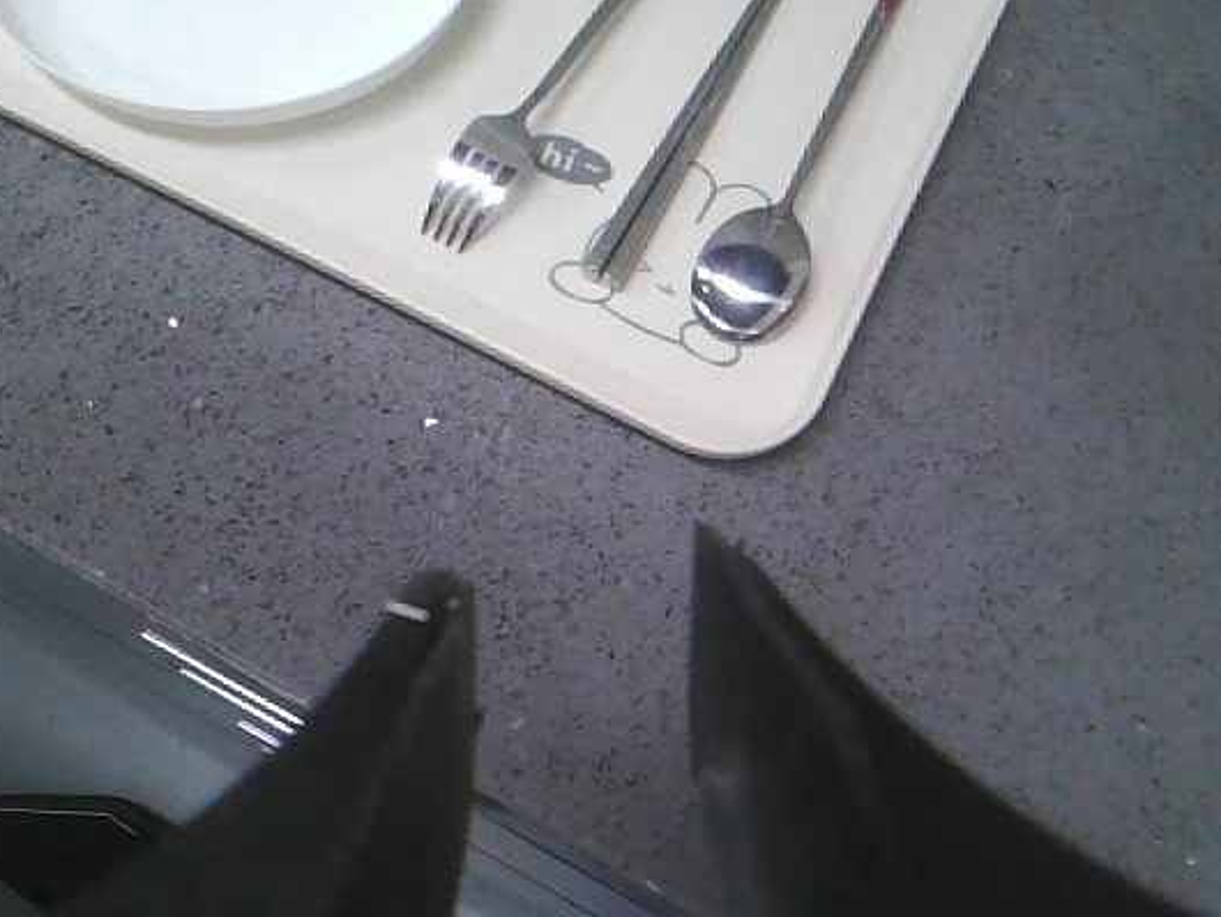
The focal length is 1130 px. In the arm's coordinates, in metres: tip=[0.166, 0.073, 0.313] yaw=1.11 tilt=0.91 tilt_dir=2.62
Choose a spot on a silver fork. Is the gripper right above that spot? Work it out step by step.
Silver fork: at (489, 155)
Going straight down, the gripper lands at: (538, 882)
Offset right in the image ≈ -0.018 m
Offset up in the image ≈ 0.217 m
Image right, in the arm's axes = (cos(yaw), sin(yaw)) = (cos(1.11), sin(1.11)) = (0.445, 0.896)
Image up, in the arm's axes = (-sin(yaw), cos(yaw)) = (-0.896, 0.445)
Move = offset right × image right + offset up × image up = -0.018 × (0.445, 0.896) + 0.217 × (-0.896, 0.445) = (-0.202, 0.080) m
New position = tip + move = (0.166, 0.073) + (-0.202, 0.080) = (-0.036, 0.153) m
Length of the move = √((-0.202)² + 0.080²) = 0.217 m
Lined up (within 0.02 m)? 0.217 ≥ 0.02, so no
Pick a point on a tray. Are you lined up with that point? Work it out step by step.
Tray: at (330, 190)
Going straight down, the gripper lands at: (538, 882)
Offset right in the image ≈ -0.071 m
Offset up in the image ≈ 0.209 m
Image right, in the arm's axes = (cos(yaw), sin(yaw)) = (cos(1.11), sin(1.11)) = (0.445, 0.896)
Image up, in the arm's axes = (-sin(yaw), cos(yaw)) = (-0.896, 0.445)
Move = offset right × image right + offset up × image up = -0.071 × (0.445, 0.896) + 0.209 × (-0.896, 0.445) = (-0.219, 0.029) m
New position = tip + move = (0.166, 0.073) + (-0.219, 0.029) = (-0.053, 0.102) m
Length of the move = √((-0.219)² + 0.029²) = 0.221 m
Lined up (within 0.02 m)? 0.221 ≥ 0.02, so no
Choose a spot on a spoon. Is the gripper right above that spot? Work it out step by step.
Spoon: at (749, 277)
Going straight down, the gripper lands at: (538, 882)
Offset right in the image ≈ 0.068 m
Offset up in the image ≈ 0.176 m
Image right, in the arm's axes = (cos(yaw), sin(yaw)) = (cos(1.11), sin(1.11)) = (0.445, 0.896)
Image up, in the arm's axes = (-sin(yaw), cos(yaw)) = (-0.896, 0.445)
Move = offset right × image right + offset up × image up = 0.068 × (0.445, 0.896) + 0.176 × (-0.896, 0.445) = (-0.127, 0.139) m
New position = tip + move = (0.166, 0.073) + (-0.127, 0.139) = (0.039, 0.212) m
Length of the move = √((-0.127)² + 0.139²) = 0.188 m
Lined up (within 0.02 m)? 0.188 ≥ 0.02, so no
